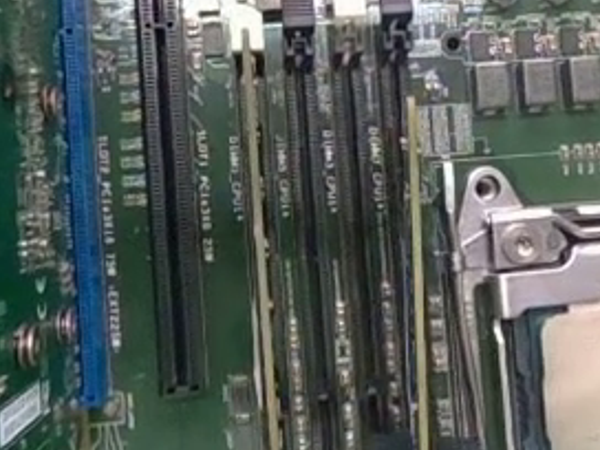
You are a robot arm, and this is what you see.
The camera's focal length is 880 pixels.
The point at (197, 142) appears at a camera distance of 19 cm.
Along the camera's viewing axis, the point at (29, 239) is 15 cm out.
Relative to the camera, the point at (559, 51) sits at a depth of 19 cm.
